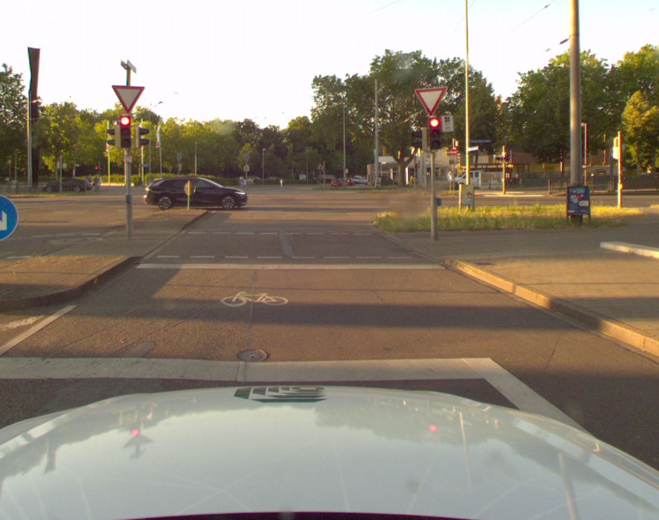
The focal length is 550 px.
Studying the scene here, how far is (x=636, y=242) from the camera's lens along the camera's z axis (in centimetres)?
1322

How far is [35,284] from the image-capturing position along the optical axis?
24.1ft

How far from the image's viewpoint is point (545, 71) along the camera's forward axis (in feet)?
227

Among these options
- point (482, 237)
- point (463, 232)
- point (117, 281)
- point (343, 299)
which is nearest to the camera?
point (343, 299)

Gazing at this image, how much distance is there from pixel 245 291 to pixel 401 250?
228 inches

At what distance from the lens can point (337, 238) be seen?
48.7 ft

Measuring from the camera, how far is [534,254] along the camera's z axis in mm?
11071

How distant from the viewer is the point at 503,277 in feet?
28.2

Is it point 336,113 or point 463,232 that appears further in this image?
point 336,113

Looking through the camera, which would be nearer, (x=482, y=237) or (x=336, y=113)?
(x=482, y=237)

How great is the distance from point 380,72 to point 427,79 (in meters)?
7.38

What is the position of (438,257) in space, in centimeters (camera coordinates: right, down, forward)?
(211, -9, 1145)

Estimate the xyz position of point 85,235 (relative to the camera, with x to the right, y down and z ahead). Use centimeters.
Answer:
(-693, -67, 1499)

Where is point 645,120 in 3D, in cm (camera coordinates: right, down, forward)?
(2673, -1196, 4903)

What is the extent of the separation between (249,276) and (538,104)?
61.6 metres

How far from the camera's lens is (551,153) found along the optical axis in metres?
63.2

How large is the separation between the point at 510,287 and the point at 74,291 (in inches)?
237

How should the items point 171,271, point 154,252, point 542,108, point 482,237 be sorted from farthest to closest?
point 542,108 → point 482,237 → point 154,252 → point 171,271

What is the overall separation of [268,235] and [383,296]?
806 cm

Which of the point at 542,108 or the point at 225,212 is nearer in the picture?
the point at 225,212

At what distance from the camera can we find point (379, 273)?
951 centimetres

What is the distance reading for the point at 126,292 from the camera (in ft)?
24.9

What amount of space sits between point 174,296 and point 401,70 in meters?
60.6
